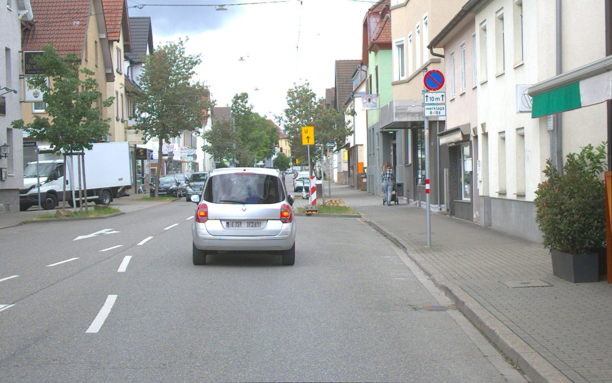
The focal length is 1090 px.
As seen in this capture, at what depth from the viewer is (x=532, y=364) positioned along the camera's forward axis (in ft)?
27.1

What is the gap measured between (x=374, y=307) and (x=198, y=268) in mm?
5166

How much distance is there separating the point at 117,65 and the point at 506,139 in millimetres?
45450

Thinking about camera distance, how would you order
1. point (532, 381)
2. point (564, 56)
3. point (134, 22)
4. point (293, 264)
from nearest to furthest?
1. point (532, 381)
2. point (293, 264)
3. point (564, 56)
4. point (134, 22)

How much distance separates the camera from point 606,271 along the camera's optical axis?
523 inches

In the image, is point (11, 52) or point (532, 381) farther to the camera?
point (11, 52)

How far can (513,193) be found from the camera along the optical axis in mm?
22965

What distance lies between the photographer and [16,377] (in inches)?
319

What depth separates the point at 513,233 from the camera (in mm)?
22910

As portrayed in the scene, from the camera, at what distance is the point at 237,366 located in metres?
8.54

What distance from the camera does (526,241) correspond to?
2091 cm

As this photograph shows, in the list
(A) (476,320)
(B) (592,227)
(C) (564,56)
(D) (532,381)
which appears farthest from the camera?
(C) (564,56)

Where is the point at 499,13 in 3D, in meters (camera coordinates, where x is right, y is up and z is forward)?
(4.32, 3.83, 24.19)

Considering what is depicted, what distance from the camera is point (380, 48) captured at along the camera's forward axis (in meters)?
59.7

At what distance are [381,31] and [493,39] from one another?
115ft

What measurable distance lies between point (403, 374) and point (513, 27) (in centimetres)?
1621

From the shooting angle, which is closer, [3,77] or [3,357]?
[3,357]

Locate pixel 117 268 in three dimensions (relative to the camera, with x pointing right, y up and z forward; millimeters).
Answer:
(-2893, -1247, 16944)

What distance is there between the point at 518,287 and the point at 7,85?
3154cm

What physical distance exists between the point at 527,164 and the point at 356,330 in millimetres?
11864

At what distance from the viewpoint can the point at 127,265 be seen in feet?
57.3

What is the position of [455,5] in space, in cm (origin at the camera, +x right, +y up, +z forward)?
(493, 589, 3557)

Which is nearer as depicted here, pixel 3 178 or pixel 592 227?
pixel 592 227
